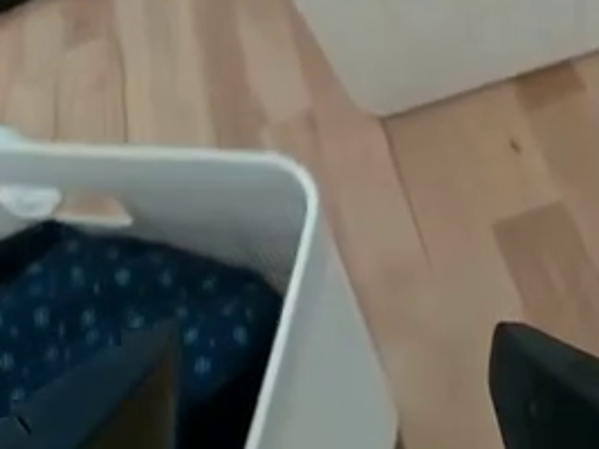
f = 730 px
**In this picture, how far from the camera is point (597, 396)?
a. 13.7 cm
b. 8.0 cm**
b

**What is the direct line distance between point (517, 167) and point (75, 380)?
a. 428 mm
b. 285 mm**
a

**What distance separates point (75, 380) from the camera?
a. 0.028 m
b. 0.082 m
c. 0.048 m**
b

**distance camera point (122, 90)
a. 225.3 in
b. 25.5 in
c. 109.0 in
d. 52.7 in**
b

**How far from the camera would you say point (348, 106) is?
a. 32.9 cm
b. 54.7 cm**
b

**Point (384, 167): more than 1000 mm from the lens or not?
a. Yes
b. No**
b

